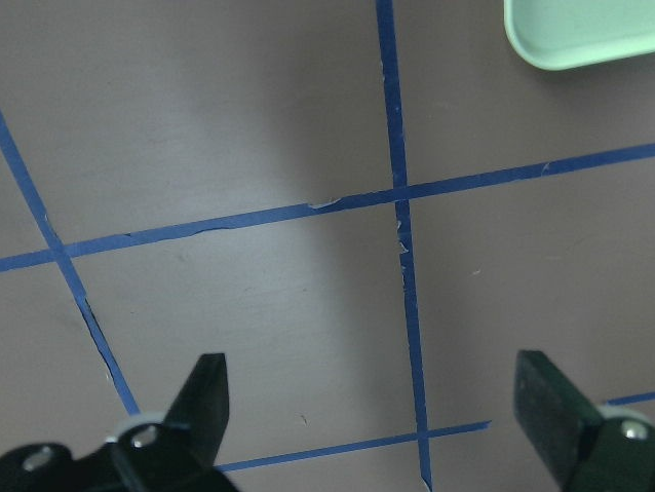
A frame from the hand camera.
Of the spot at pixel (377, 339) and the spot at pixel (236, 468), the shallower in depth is the spot at pixel (377, 339).
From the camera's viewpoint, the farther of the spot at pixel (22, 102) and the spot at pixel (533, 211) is the spot at pixel (533, 211).
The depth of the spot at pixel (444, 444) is 0.443 m.
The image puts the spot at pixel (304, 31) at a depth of 0.280 m.
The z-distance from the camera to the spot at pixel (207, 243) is 0.338 m.
